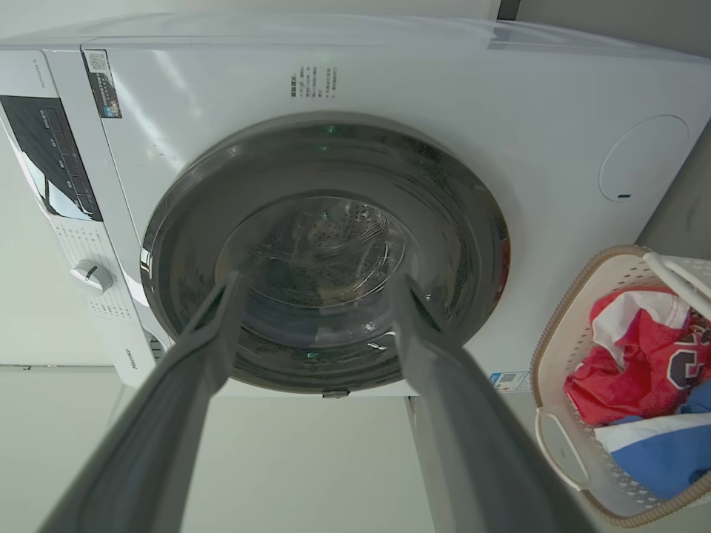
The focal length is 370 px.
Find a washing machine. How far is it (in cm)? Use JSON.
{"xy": [321, 152], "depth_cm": 37.2}
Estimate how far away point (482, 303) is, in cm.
50.6
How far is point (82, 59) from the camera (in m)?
0.35
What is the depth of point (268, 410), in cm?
141.7
